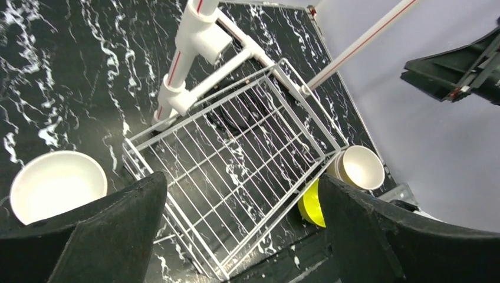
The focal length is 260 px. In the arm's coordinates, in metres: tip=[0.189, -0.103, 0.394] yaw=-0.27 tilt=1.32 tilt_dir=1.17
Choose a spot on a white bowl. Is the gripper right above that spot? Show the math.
White bowl: pixel (59, 182)
Going straight down, the gripper lands at: (146, 228)
Gap right in the image ≈ -0.144 m
Gap up in the image ≈ 0.059 m
Image right, in the arm's axes = (cos(yaw), sin(yaw)) = (cos(-0.27), sin(-0.27)) = (0.964, -0.267)
Image up, in the arm's axes = (-sin(yaw), cos(yaw)) = (0.267, 0.964)
Move = gap right × image right + gap up × image up = -0.144 × (0.964, -0.267) + 0.059 × (0.267, 0.964) = (-0.123, 0.095) m
New position = tip + move = (0.189, -0.103) + (-0.123, 0.095) = (0.066, -0.008) m
Length of the move = √((-0.123)² + 0.095²) = 0.155 m
Lined up (within 0.02 m)? 0.155 ≥ 0.02, so no
